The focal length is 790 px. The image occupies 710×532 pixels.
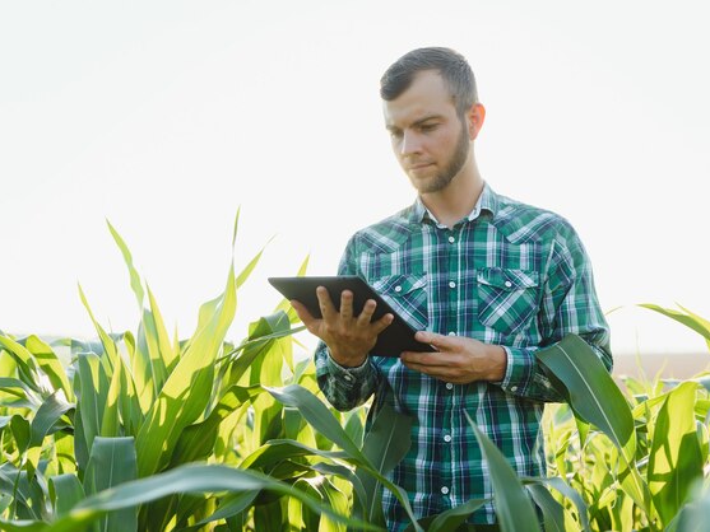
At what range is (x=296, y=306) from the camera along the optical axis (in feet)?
3.43

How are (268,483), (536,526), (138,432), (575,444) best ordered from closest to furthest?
(268,483) < (536,526) < (138,432) < (575,444)

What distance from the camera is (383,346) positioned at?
42.0 inches

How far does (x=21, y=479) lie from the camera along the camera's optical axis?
1.01 metres

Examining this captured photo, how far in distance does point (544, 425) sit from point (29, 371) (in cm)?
120

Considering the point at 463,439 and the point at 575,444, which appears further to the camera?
the point at 575,444

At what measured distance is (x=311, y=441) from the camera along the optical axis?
1179 millimetres

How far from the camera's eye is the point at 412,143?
1146 mm

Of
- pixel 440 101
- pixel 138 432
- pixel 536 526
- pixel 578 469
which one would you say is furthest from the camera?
pixel 578 469

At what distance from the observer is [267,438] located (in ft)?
3.87

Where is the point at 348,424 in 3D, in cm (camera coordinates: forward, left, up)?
(146, 1, -29)

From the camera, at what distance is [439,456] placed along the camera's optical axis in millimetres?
1126

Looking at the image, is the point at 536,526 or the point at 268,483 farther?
the point at 536,526

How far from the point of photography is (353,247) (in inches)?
52.4

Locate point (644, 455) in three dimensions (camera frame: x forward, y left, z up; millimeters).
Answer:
(1223, -448, -293)

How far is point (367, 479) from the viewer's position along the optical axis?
0.99 meters

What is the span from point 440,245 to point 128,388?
0.50 metres

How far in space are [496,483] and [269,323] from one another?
0.48 meters

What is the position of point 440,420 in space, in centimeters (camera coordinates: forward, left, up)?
(113, -12, -22)

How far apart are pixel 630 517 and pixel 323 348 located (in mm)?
538

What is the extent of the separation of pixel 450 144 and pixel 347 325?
33cm

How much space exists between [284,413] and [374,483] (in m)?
0.22

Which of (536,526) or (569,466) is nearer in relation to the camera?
(536,526)
